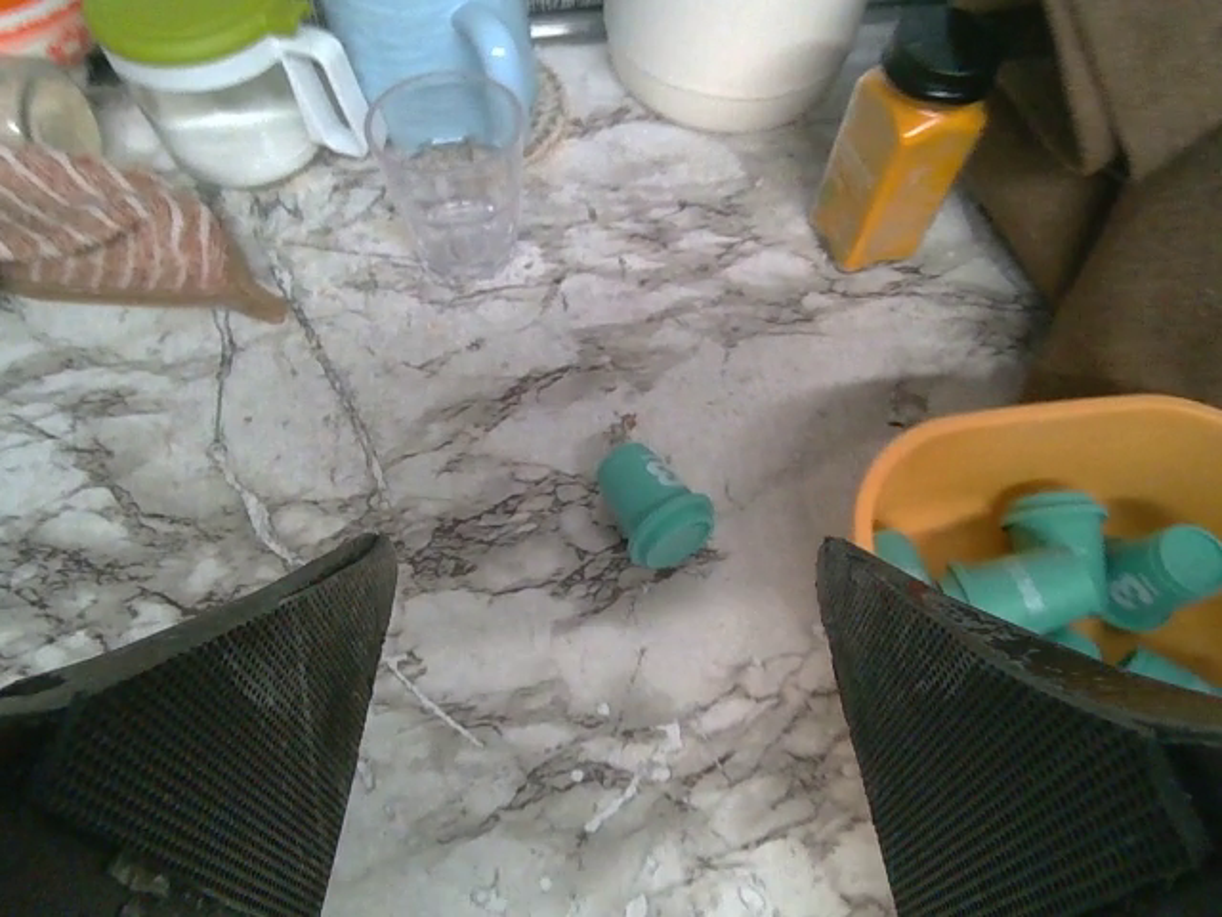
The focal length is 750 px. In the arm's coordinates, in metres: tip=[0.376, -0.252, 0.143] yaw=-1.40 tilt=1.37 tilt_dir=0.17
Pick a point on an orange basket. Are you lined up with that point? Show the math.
Orange basket: pixel (1142, 453)
Spot straight below the gripper: (578, 690)
Offset right in the picture: about 0.206 m
Offset up in the picture: about 0.077 m
Picture right, in the arm's axes = (cos(yaw), sin(yaw)) = (cos(-1.40), sin(-1.40)) = (0.170, -0.985)
Picture up, in the arm's axes = (-sin(yaw), cos(yaw)) = (0.985, 0.170)
Move = offset right * picture right + offset up * picture up = 0.206 * (0.170, -0.985) + 0.077 * (0.985, 0.170) = (0.111, -0.190) m
Target = tip + move = (0.376, -0.252) + (0.111, -0.190) = (0.487, -0.442) m
Length of the move = sqrt(0.111^2 + (-0.190)^2) = 0.220 m
Lined up (within 0.02 m)? 0.220 >= 0.02, so no
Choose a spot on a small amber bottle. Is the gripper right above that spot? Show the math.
Small amber bottle: pixel (913, 119)
Spot straight below the gripper: (578, 690)
Offset right in the picture: about 0.126 m
Offset up in the picture: about 0.200 m
Picture right, in the arm's axes = (cos(yaw), sin(yaw)) = (cos(-1.40), sin(-1.40)) = (0.170, -0.985)
Picture up, in the arm's axes = (-sin(yaw), cos(yaw)) = (0.985, 0.170)
Move = offset right * picture right + offset up * picture up = 0.126 * (0.170, -0.985) + 0.200 * (0.985, 0.170) = (0.218, -0.090) m
Target = tip + move = (0.376, -0.252) + (0.218, -0.090) = (0.594, -0.342) m
Length of the move = sqrt(0.218^2 + (-0.090)^2) = 0.236 m
Lined up (within 0.02 m)? 0.236 >= 0.02, so no
